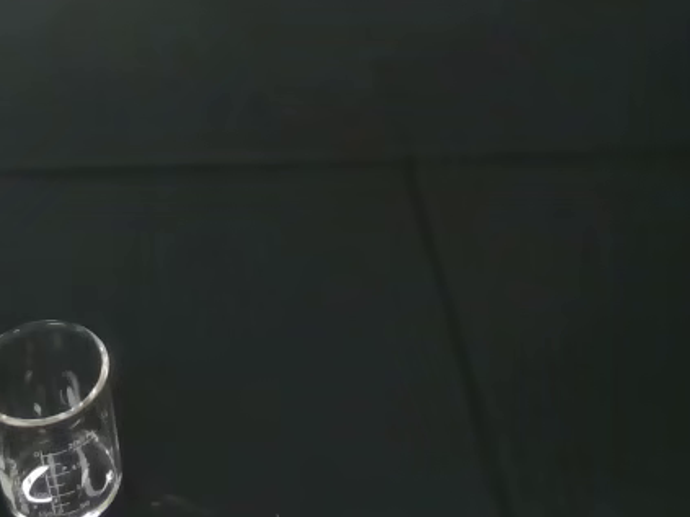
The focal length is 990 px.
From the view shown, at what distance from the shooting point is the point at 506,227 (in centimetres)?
72.8

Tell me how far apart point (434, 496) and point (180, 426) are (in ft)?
0.49

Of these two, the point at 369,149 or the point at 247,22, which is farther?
the point at 247,22

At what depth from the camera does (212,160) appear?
0.77m

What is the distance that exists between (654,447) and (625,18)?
0.50 m

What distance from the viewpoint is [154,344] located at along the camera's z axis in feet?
2.06

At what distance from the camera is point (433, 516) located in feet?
1.81

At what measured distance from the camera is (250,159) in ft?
2.54

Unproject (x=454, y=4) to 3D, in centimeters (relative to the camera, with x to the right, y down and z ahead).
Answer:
(10.6, -24.7, 96.4)

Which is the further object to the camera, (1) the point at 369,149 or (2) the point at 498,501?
(1) the point at 369,149

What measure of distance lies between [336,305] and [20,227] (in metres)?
0.24

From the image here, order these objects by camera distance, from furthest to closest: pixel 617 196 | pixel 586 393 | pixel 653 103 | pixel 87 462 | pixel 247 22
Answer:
1. pixel 247 22
2. pixel 653 103
3. pixel 617 196
4. pixel 586 393
5. pixel 87 462

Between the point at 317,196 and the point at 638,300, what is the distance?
9.27 inches

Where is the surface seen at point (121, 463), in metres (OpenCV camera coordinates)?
(-0.124, 0.114, 0.555)

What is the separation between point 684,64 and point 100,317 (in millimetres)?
564

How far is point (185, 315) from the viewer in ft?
2.13

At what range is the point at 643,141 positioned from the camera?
2.663 ft

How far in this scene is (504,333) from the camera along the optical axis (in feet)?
2.14

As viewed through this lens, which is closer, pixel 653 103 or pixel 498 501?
pixel 498 501

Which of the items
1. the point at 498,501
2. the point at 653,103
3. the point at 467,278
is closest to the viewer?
the point at 498,501

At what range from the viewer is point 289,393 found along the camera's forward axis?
607 millimetres

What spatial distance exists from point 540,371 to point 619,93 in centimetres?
33.1

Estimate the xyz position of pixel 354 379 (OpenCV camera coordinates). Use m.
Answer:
(0.006, 0.074, 0.618)
